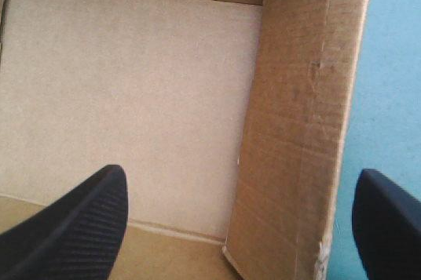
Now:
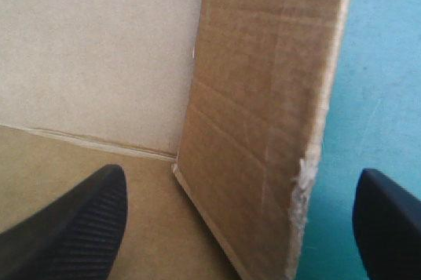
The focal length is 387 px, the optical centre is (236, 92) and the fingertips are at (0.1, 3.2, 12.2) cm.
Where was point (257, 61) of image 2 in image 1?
[288, 175]
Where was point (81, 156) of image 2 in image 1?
[148, 239]
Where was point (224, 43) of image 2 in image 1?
[263, 158]
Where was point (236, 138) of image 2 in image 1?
[274, 227]
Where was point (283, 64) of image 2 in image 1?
[306, 179]
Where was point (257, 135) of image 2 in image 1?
[290, 226]
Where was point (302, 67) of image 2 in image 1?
[318, 183]
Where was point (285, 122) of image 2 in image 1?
[308, 218]
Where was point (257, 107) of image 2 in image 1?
[289, 206]
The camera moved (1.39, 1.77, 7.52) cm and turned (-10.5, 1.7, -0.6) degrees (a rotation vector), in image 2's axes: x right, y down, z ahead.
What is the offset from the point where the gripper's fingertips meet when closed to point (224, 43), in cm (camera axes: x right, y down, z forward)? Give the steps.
In image 1: (263, 158)
Lens distortion: small
Corrected for the turn = (263, 158) rotated by (10.5, -1.7, 0.6) degrees = (251, 87)
Parallax in y = 87 - 43 = 44 px
Pixels from centre = 87 - 92 = -5 px
Depth = (focal length * move down - pixels from centre * move ahead) / parallax = (387 * 1.77 - (-5) * 7.52) / 44 = (684.99 - (-37.6)) / 44 = 722.59 / 44 = 16.4 cm
Right of the camera = (x - centre x) * depth / focal length = (224 - 236) * 16.4 / 387 = -0.5 cm
Down from the camera = (y - centre y) * depth / focal length = (43 - 92) * 16.4 / 387 = -2.1 cm
From the fingertips = (right, down, depth) - fingertips = (-0.5, -2.1, 16.4) - (0.1, 3.2, 12.2) = (-0.6, -5.3, 4.2) cm
If I closed now, would that point be between the fingertips? no
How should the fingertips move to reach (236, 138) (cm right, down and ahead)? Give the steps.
In image 1: (274, 227)
Lens distortion: small
Corrected for the turn = (274, 227) rotated by (10.5, -1.7, 0.6) degrees = (260, 152)
Parallax in x = 260 - 236 = 24 px
Pixels from centre = 260 - 236 = 24 px
Depth = (focal length * move right - pixels from centre * move ahead) / parallax = (387 * 1.39 - 24 * 7.52) / 24 = (537.93 - 180.48) / 24 = 357.45 / 24 = 14.9 cm
Right of the camera = (x - centre x) * depth / focal length = (236 - 236) * 14.9 / 387 = 0.0 cm
Down from the camera = (y - centre y) * depth / focal length = (138 - 92) * 14.9 / 387 = 1.8 cm
From the fingertips = (right, down, depth) - fingertips = (0.0, 1.8, 14.9) - (0.1, 3.2, 12.2) = (-0.1, -1.4, 2.7) cm
If I closed now, would that point be between the fingertips? no
